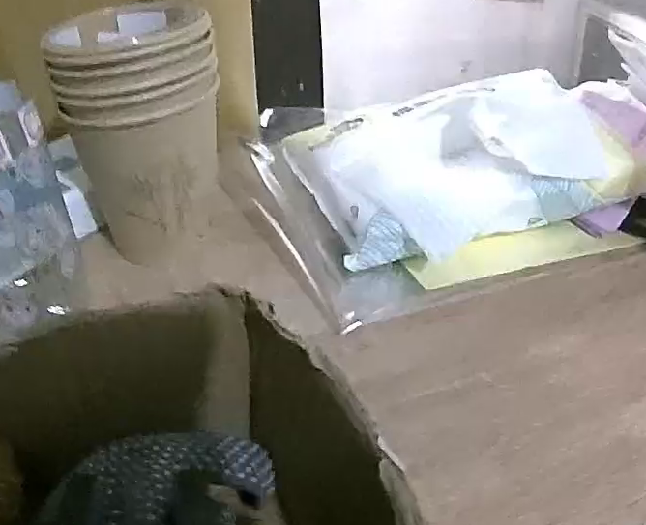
What's the distance to pixel [473, 42] from the camera position, in m? Reply in plain English. The camera sees pixel [473, 42] at a depth of 2.036 meters.
Does pixel [251, 410] sit beyond the 0.22 meters mark from the camera? (Y/N) N
Please give distance of pixel [181, 5] from pixel [612, 397]. (Unit: m) Reply in plain English. The Euclidean distance from pixel [181, 5] to pixel [612, 397] measures 0.247 meters.
Depth to pixel [612, 397], please. (Unit: m) Reply in plain English. The estimated depth of pixel [612, 397] from the camera is 0.221 meters.
